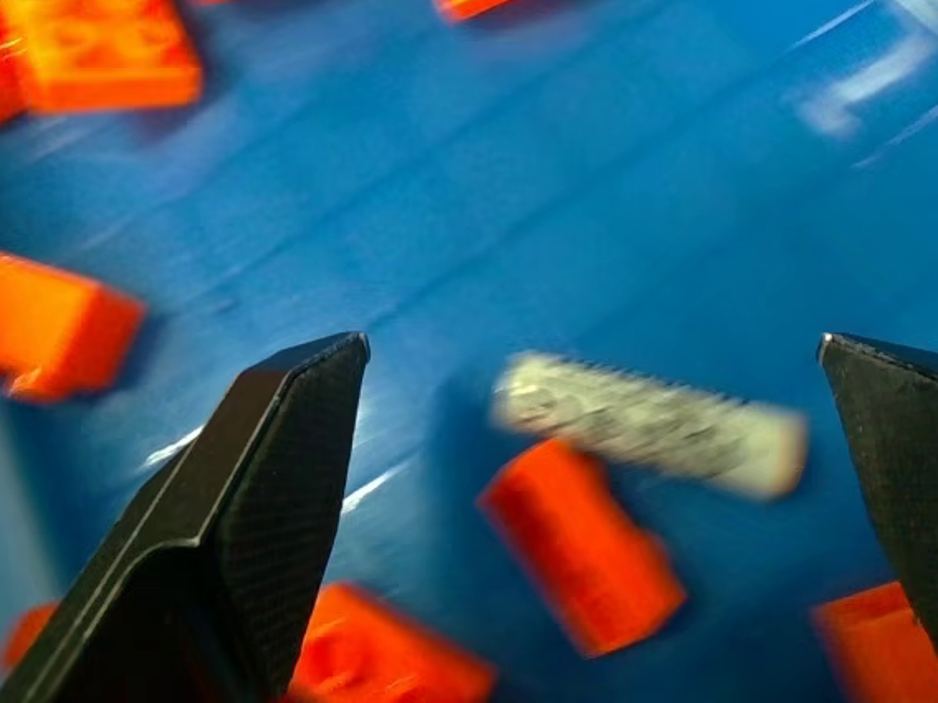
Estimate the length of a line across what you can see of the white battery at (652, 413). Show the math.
Actual size ≈ 1.4 cm
Edge pixels: (640, 463), (660, 383)
Size in pixels = √((660 − 640)² + (463 − 383)²) = 82 px
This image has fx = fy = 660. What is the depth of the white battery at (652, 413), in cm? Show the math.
Depth = focal length × actual size / size in pixels = 660 × 1.4 / 82 = 11.3 cm
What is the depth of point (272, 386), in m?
0.075
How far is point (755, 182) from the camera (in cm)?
12.7
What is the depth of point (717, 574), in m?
0.104
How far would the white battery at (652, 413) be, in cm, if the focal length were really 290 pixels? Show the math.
Depth = focal length × actual size / size in pixels = 290 × 1.4 / 82 = 5.0 cm
